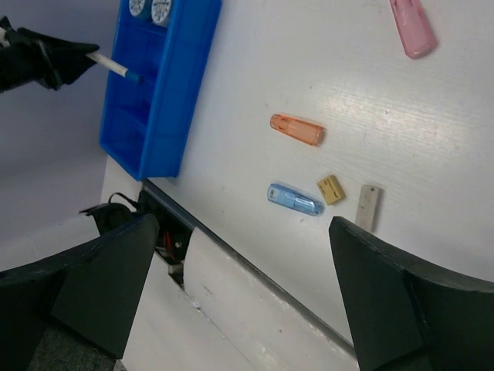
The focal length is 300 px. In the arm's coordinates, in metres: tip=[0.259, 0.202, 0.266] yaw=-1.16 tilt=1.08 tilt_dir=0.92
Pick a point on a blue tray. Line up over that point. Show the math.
Blue tray: pixel (160, 141)
Spot straight below the gripper: (401, 201)
Error right in the image ≈ -0.385 m
Error up in the image ≈ 0.097 m
Image right, in the arm's axes = (cos(yaw), sin(yaw)) = (cos(-1.16), sin(-1.16)) = (0.399, -0.917)
Image up, in the arm's axes = (-sin(yaw), cos(yaw)) = (0.917, 0.399)
Move = error right × image right + error up × image up = -0.385 × (0.399, -0.917) + 0.097 × (0.917, 0.399) = (-0.065, 0.392) m
Target = tip + move = (0.259, 0.202) + (-0.065, 0.392) = (0.194, 0.594) m
Distance to move = √((-0.065)² + 0.392²) = 0.397 m
Lined up before moving (within 0.02 m)? 0.397 ≥ 0.02, so no
